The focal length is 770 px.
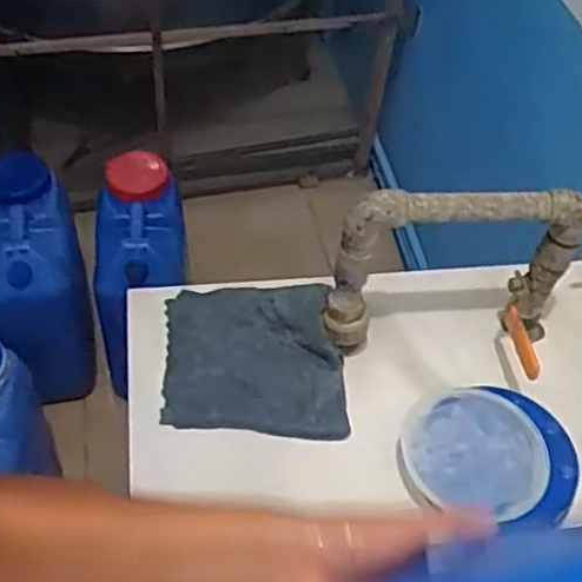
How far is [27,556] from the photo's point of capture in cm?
43.4

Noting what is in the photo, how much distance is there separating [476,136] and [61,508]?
158.6 cm

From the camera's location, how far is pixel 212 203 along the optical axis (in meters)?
2.11

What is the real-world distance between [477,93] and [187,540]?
1611mm

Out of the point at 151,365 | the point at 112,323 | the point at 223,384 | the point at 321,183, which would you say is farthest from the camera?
the point at 321,183

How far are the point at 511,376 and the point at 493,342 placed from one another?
35 mm

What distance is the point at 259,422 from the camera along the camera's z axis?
24.77 inches

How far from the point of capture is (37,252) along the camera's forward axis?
4.617 ft

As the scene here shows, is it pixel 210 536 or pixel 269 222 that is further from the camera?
pixel 269 222

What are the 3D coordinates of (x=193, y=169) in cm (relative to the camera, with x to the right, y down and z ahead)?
(-26.4, -33.1, 208.9)

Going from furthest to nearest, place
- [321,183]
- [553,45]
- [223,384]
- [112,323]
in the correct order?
[321,183] → [553,45] → [112,323] → [223,384]

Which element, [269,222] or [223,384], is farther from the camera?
[269,222]

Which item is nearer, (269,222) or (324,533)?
(324,533)

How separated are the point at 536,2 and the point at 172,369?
1215 millimetres

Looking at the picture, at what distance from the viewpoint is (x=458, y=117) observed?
191.6 cm

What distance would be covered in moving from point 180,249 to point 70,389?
0.43m

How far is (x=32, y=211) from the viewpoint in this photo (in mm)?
1455

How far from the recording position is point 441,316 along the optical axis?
723 mm

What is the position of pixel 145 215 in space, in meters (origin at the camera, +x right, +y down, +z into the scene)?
(-0.277, -0.145, 1.468)

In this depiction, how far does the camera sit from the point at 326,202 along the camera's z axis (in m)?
2.12

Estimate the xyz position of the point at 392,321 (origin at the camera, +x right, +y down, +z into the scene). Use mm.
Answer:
(93, 27, 709)

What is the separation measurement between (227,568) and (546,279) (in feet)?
1.19

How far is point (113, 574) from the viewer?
44.3 centimetres
